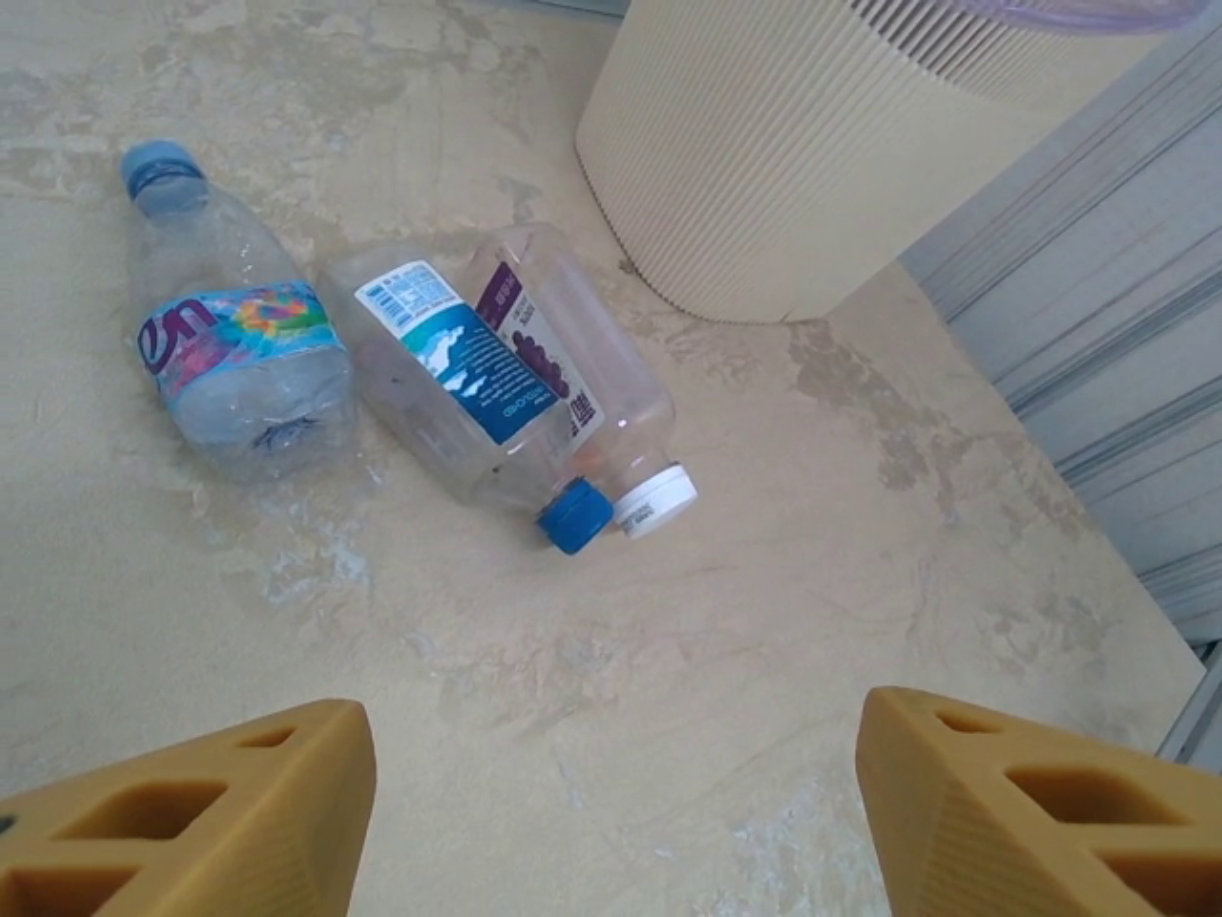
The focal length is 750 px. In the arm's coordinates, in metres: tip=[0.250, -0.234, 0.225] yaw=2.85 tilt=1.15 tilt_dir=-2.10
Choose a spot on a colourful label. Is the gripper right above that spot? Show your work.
Colourful label: at (231, 329)
Going straight down, the gripper lands at: (316, 890)
Offset right in the image ≈ -0.079 m
Offset up in the image ≈ 0.174 m
Image right, in the arm's axes = (cos(yaw), sin(yaw)) = (cos(2.85), sin(2.85)) = (-0.958, 0.287)
Image up, in the arm's axes = (-sin(yaw), cos(yaw)) = (-0.287, -0.958)
Move = offset right × image right + offset up × image up = -0.079 × (-0.958, 0.287) + 0.174 × (-0.287, -0.958) = (0.026, -0.189) m
Target = tip + move = (0.250, -0.234) + (0.026, -0.189) = (0.276, -0.423) m
Distance to move = √(0.026² + (-0.189)²) = 0.191 m
Lined up (within 0.02 m)? 0.191 ≥ 0.02, so no
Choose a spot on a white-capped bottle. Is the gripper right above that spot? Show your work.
White-capped bottle: at (527, 285)
Going straight down, the gripper lands at: (316, 890)
Offset right in the image ≈ 0.031 m
Offset up in the image ≈ 0.242 m
Image right, in the arm's axes = (cos(yaw), sin(yaw)) = (cos(2.85), sin(2.85)) = (-0.958, 0.287)
Image up, in the arm's axes = (-sin(yaw), cos(yaw)) = (-0.287, -0.958)
Move = offset right × image right + offset up × image up = 0.031 × (-0.958, 0.287) + 0.242 × (-0.287, -0.958) = (-0.099, -0.223) m
Target = tip + move = (0.250, -0.234) + (-0.099, -0.223) = (0.151, -0.457) m
Distance to move = √((-0.099)² + (-0.223)²) = 0.244 m
Lined up (within 0.02 m)? 0.244 ≥ 0.02, so no
